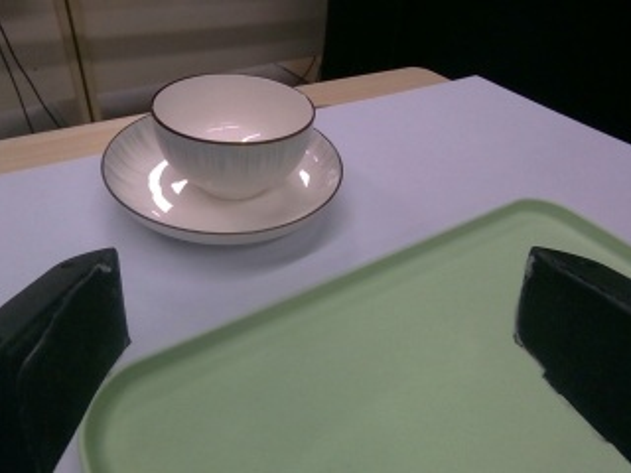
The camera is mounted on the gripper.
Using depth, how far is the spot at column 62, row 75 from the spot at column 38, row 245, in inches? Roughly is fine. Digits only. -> 49
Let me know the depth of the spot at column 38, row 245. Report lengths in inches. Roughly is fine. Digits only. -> 11
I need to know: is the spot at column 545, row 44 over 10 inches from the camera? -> Yes.
